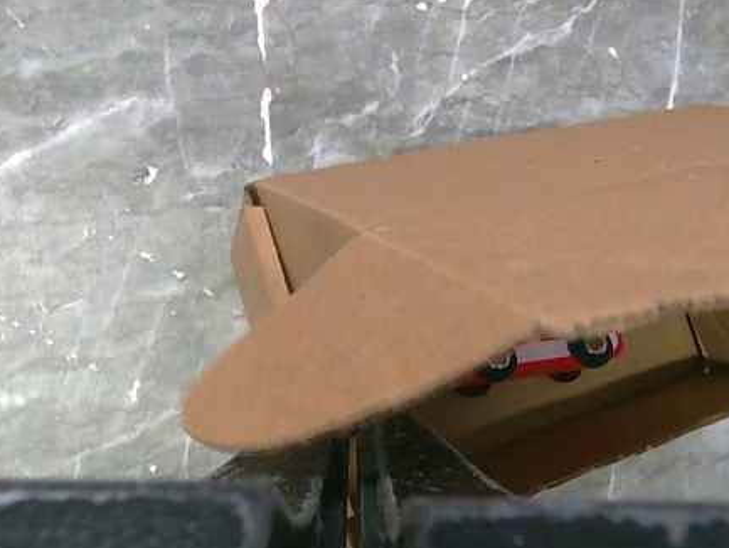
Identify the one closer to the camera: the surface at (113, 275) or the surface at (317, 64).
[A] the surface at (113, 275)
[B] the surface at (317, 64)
[A]
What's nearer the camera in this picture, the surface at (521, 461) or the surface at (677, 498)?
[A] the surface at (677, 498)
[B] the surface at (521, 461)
[B]
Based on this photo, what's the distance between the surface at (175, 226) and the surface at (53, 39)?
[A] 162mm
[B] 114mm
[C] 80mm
[C]
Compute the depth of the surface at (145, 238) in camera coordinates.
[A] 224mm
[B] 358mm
[A]
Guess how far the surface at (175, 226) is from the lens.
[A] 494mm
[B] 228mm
[B]
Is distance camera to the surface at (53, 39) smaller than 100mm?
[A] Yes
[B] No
[B]
